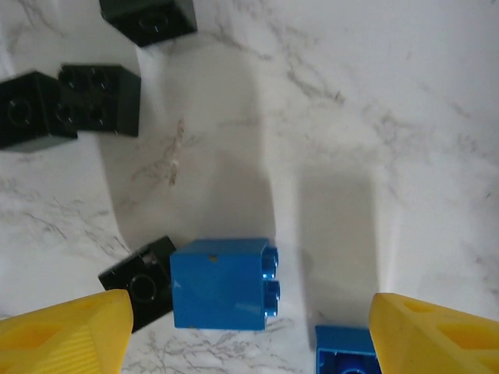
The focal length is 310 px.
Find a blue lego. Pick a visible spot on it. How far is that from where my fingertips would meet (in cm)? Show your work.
Where the fingertips would meet: at (251, 307), depth: about 9.3 cm
Blue lego: at (226, 288), depth: about 12.3 cm
Forward = object depth - fingertip depth = 12.3 - 9.3 = 3.0 cm
Right of the fingertips: about -1.0 cm
Down from the fingertips: about 0.4 cm
Distance = sqrt(forward^2 + right^2 + down^2) = sqrt(3.0^2 + (-1.0)^2 + 0.4^2) = 3.2 cm
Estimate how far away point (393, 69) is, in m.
0.138
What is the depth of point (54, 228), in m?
0.171
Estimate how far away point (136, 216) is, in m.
0.162
